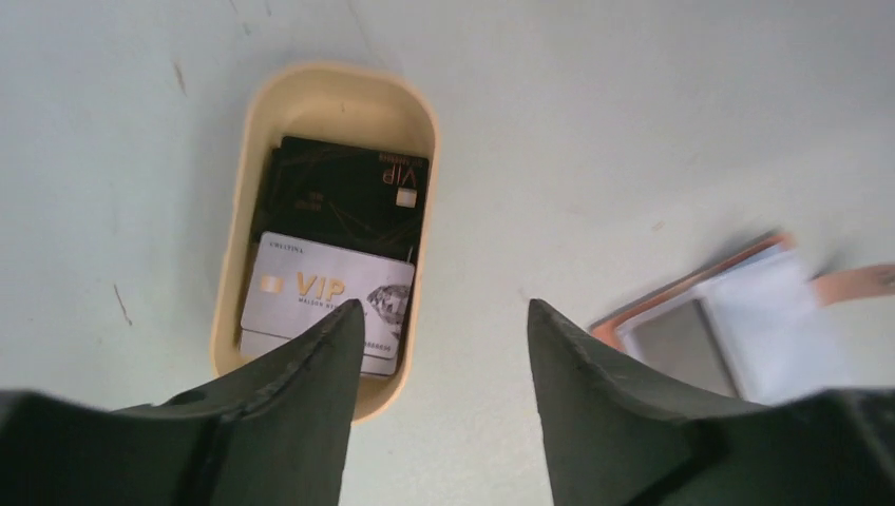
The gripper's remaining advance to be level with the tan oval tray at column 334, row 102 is 0.167 metres.
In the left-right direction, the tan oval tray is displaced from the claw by 0.069 metres to the left.
